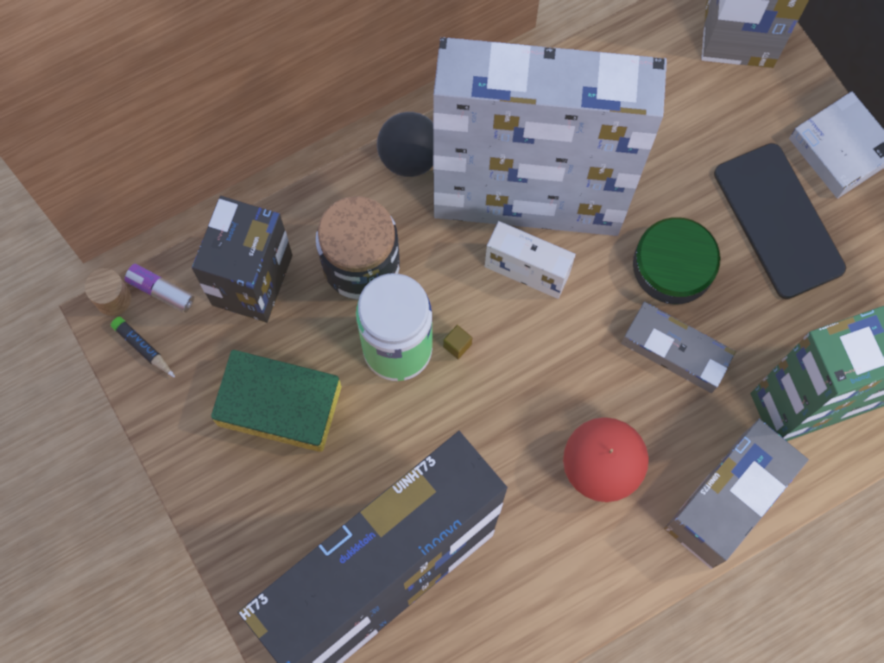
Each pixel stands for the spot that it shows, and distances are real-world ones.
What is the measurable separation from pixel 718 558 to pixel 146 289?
62.0 centimetres

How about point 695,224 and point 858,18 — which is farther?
point 858,18

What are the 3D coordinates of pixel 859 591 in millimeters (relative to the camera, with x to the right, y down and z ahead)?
(634, 395, 2071)

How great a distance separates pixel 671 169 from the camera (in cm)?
143.2

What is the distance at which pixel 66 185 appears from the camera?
6.397 ft

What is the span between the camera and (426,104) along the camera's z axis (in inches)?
90.12

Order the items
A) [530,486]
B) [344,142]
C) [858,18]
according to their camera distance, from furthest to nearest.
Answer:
[344,142], [858,18], [530,486]

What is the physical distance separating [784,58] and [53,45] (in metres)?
0.85

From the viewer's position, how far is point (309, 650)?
1012mm

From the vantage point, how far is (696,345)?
1.35 m

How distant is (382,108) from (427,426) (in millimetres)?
1046

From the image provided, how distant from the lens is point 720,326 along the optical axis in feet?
4.54

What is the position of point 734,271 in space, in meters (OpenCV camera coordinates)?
(0.300, -0.062, 1.401)

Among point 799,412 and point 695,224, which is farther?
point 695,224

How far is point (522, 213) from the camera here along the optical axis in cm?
137.7

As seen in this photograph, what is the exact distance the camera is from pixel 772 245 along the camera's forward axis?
140.0cm

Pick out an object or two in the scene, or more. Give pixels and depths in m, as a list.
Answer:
- jar (356, 244): 1.305 m
- marker (140, 344): 1.363 m

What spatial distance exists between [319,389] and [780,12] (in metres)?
0.59
